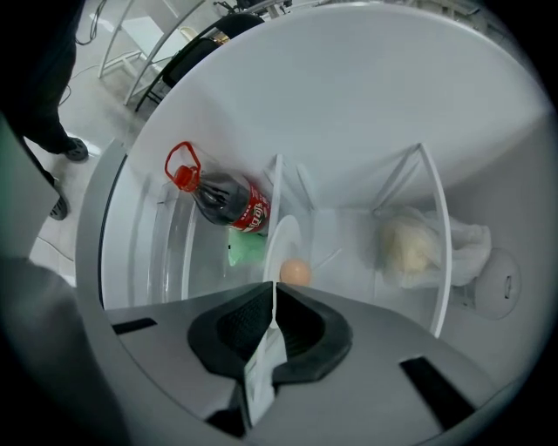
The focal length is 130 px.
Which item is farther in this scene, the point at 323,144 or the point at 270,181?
the point at 270,181

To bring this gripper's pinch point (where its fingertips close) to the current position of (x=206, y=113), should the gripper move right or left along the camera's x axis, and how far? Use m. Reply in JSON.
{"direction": "left", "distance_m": 0.078}

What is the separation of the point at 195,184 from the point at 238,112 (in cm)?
11.2

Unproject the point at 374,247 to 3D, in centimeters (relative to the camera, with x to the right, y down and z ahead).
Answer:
(27.9, 8.0, 33.3)

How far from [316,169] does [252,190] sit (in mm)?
119

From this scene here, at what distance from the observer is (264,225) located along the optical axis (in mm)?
286

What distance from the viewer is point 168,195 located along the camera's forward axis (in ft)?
0.750

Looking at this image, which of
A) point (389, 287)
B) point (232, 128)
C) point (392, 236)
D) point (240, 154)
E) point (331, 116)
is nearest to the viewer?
point (331, 116)

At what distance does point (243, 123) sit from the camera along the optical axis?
13.4 centimetres

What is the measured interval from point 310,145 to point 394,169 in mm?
152

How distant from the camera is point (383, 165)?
0.173 metres

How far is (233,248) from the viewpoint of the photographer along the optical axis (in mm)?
294

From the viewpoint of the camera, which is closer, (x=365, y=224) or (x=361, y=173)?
(x=361, y=173)

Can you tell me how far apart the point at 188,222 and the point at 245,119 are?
0.200m

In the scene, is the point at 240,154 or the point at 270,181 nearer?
the point at 240,154

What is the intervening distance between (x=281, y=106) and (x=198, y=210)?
21.8 cm

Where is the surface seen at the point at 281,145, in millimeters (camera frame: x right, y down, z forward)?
(3, -104, 167)

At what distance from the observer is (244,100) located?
10.5cm

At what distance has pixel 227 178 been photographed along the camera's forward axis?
7.90 inches

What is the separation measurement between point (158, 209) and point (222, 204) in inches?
7.69

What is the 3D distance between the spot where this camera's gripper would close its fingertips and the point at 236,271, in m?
0.272

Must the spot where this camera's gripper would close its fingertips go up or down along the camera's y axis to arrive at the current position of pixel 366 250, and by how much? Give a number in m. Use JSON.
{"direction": "down", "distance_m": 0.035}

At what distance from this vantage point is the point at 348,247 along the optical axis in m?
0.362

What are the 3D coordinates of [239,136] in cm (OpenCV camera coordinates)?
(-5.3, -11.2, 15.4)

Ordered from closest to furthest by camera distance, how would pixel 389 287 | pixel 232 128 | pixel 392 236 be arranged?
pixel 232 128 → pixel 392 236 → pixel 389 287

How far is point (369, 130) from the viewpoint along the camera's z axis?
120mm

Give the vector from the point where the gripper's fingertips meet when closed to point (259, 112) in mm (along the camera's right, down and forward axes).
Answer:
(-15, -171, 13)
